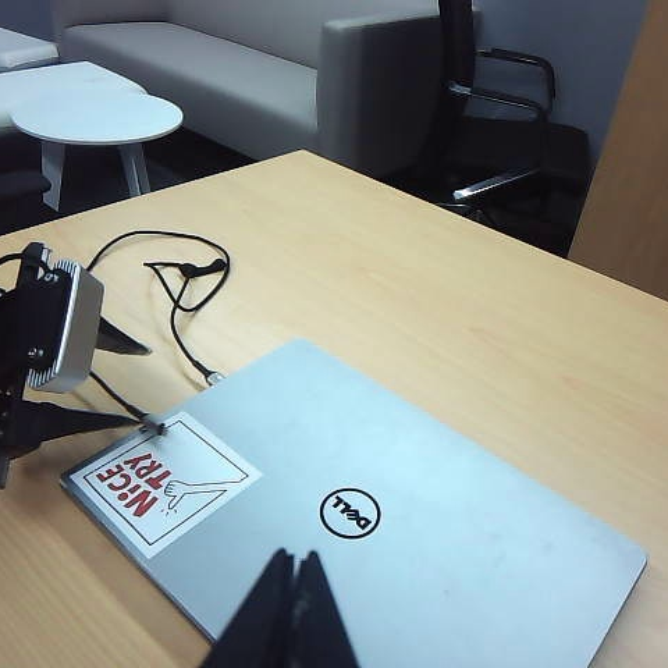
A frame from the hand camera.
Query: Sideways move to line up with the white sticker, please.
a: left: 13.2 cm
b: right: 13.2 cm
Result: a: left: 13.2 cm
Query: How far is it, along the gripper's heading, from the fingertips to the white sticker?
a: 43.6 cm
b: 24.1 cm
c: 78.9 cm
d: 142.8 cm
Result: b: 24.1 cm
